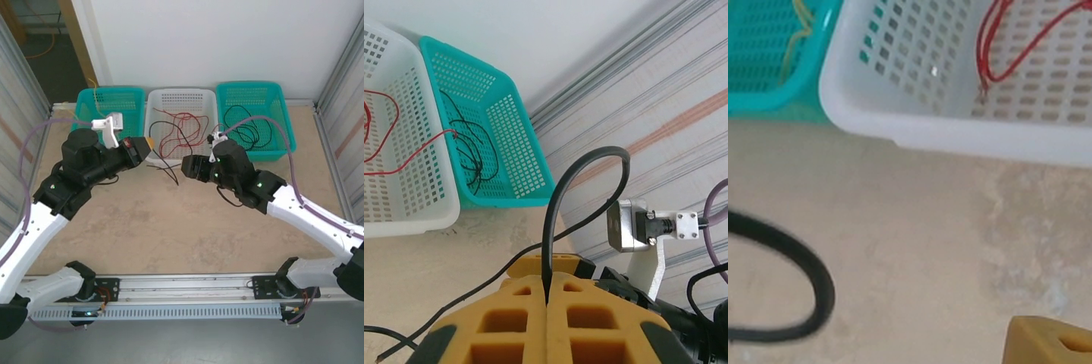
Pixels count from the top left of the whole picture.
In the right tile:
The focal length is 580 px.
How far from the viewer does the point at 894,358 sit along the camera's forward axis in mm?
364

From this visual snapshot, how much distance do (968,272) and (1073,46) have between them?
15.7 centimetres

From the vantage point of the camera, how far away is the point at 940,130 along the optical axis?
0.907 ft

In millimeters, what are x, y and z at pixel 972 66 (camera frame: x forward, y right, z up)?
(401, 43, 80)

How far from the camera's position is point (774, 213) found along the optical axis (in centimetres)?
45.1

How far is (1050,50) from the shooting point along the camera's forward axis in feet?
1.248

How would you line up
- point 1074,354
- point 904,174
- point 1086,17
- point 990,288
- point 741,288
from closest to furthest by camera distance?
point 1074,354, point 990,288, point 1086,17, point 904,174, point 741,288

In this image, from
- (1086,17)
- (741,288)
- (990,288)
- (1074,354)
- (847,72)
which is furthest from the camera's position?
(741,288)

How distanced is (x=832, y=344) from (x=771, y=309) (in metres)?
0.061

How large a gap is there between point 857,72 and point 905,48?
0.046 metres

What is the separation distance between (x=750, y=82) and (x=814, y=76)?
0.198 metres

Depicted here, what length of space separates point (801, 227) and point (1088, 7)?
25.0 cm

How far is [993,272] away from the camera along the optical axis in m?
0.355

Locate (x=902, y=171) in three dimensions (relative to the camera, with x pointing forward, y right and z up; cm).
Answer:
(40.8, -0.6, 0.8)

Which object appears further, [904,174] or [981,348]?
[904,174]

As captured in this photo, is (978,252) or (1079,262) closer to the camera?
(1079,262)

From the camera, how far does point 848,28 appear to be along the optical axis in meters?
0.332

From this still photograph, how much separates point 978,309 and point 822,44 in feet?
0.596

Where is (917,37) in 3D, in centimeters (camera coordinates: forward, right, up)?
(37.1, 0.4, 9.4)

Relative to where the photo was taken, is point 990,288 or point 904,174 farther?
point 904,174

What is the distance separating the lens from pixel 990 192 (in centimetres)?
37.3

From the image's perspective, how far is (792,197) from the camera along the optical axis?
0.447 m

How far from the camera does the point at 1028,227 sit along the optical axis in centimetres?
35.5
